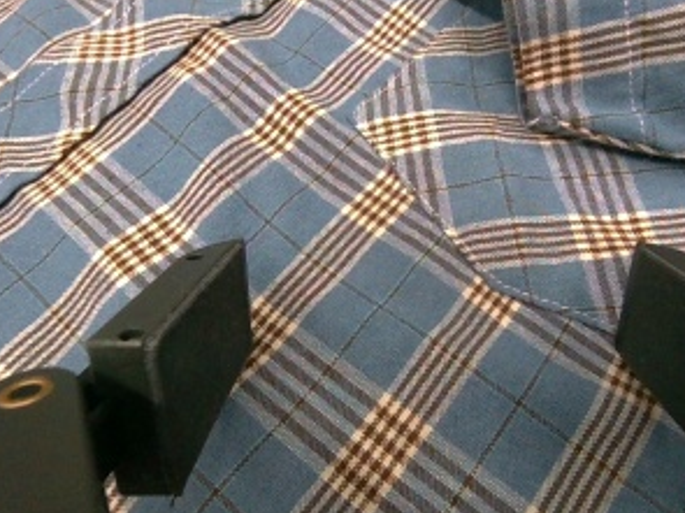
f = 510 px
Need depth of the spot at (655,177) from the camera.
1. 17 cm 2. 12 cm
2. 12 cm

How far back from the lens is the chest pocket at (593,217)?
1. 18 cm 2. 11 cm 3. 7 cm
2. 11 cm

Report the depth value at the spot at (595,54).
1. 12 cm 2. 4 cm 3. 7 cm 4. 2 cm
1. 12 cm

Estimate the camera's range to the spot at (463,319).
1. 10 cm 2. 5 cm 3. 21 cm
1. 10 cm

